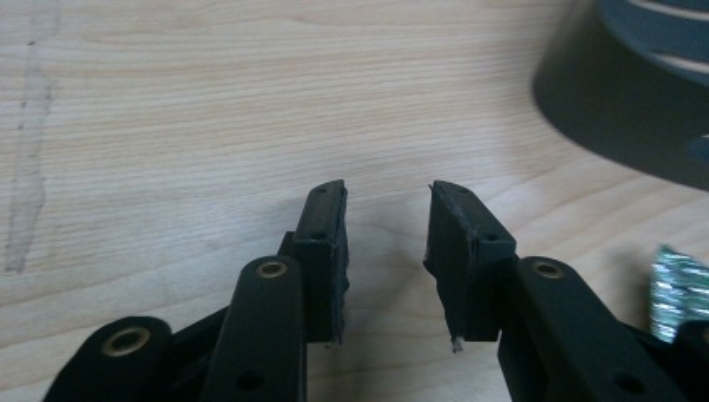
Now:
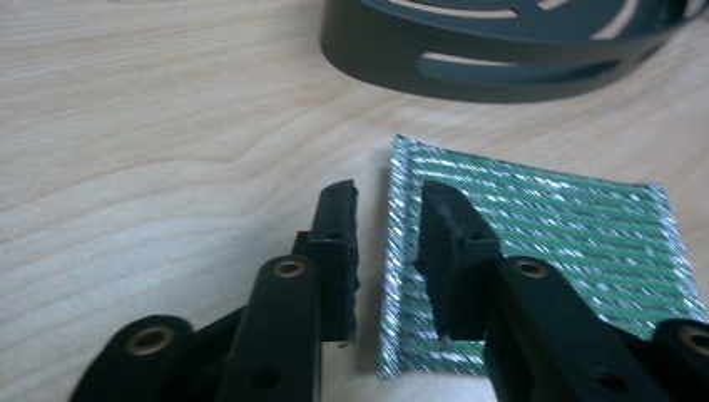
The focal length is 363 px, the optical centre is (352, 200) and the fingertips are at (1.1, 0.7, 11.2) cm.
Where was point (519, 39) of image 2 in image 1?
out of view
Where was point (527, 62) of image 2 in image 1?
out of view
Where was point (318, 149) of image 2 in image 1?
[535, 239]
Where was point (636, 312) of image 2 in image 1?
out of view
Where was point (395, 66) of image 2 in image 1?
[652, 142]
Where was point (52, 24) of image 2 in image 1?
[240, 41]
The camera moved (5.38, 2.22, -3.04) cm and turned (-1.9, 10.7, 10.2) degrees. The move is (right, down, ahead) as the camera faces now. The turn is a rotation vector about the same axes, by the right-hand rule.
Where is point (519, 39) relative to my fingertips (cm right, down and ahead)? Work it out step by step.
Same point in image 1: out of view, so can't triangulate
Depth ≈ 15.6 cm
Right of the camera = (x − centre x) × depth / focal length = (519 − 352) × 15.6 / 363 = 7.2 cm
Down from the camera = (y − centre y) × depth / focal length = (39 − 200) × 15.6 / 363 = -6.9 cm
Offset = (right, down, depth) − fingertips = (7.2, -6.9, 15.6) − (1.1, 0.7, 11.2) = (6.1, -7.6, 4.4) cm
Between the fingers? no
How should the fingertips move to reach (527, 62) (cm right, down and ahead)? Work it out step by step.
Same point in image 1: out of view, so can't triangulate
Depth ≈ 16.8 cm
Right of the camera = (x − centre x) × depth / focal length = (527 − 352) × 16.8 / 363 = 8.1 cm
Down from the camera = (y − centre y) × depth / focal length = (62 − 200) × 16.8 / 363 = -6.4 cm
Offset = (right, down, depth) − fingertips = (8.1, -6.4, 16.8) − (1.1, 0.7, 11.2) = (7.0, -7.1, 5.6) cm
Between the fingers? no
